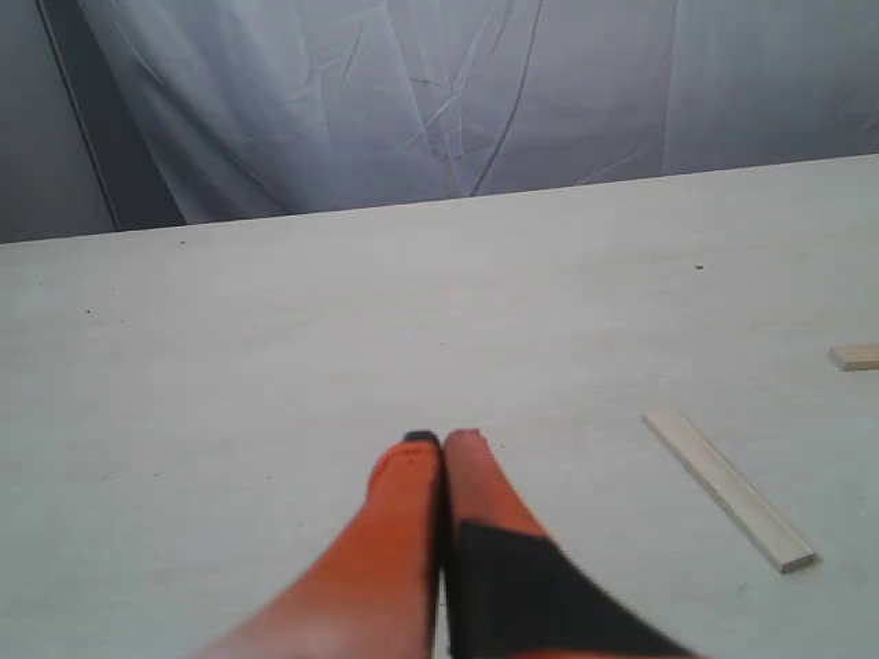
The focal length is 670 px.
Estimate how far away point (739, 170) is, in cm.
71.5
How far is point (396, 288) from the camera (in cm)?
54.6
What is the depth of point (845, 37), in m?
0.77
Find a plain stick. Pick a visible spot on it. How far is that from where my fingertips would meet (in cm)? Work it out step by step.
Where the fingertips would meet: at (446, 479), depth ≈ 12.0 cm
Plain stick: at (728, 486), depth ≈ 34.4 cm
Forward = object depth - fingertip depth = 34.4 - 12.0 = 22.4 cm
Right of the fingertips ≈ 14.5 cm
Down from the fingertips ≈ 6.3 cm
Total distance = √(forward² + right² + down²) = √(22.4² + 14.5² + 6.3²) = 27.4 cm
